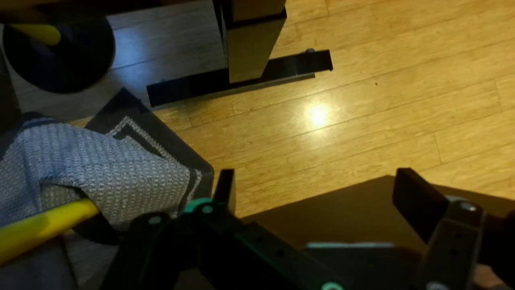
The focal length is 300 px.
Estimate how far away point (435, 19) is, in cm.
120.6
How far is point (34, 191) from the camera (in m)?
0.863
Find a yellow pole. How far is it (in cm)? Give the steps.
Location: (48, 227)
Endpoints: (37, 214), (50, 238)
Apparent size = sqrt((50 - 37)^2 + (238 - 214)^2) = 27 px
Actual size ≈ 6.1 cm
Distance = focal length * actual size / apparent size = 300 * 6.1 / 27 = 67.8 cm
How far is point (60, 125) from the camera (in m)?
0.984
